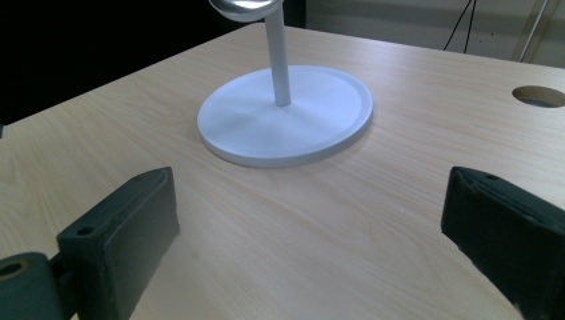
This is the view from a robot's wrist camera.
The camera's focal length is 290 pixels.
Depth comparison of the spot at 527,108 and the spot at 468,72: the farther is the spot at 468,72.
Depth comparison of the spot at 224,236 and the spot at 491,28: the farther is the spot at 491,28.
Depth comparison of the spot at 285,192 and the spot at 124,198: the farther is the spot at 285,192.
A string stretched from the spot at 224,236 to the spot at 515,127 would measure 29.6 cm.
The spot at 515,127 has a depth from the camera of 28.5 cm.
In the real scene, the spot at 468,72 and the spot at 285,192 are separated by 30.6 cm, point to point.
